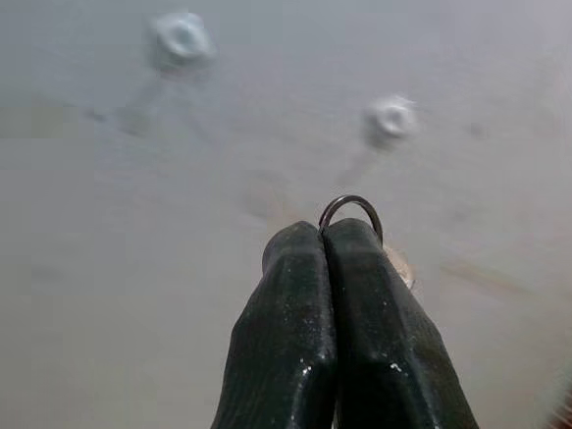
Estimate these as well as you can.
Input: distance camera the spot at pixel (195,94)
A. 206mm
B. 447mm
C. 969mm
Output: B
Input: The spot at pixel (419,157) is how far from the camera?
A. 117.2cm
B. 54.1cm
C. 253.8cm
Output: B
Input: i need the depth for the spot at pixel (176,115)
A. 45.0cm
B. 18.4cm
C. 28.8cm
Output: A
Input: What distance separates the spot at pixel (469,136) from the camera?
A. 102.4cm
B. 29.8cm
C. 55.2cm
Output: C
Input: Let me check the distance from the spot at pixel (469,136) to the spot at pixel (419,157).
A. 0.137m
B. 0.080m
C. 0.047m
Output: B
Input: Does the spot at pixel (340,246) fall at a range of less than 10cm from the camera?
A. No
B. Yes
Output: B
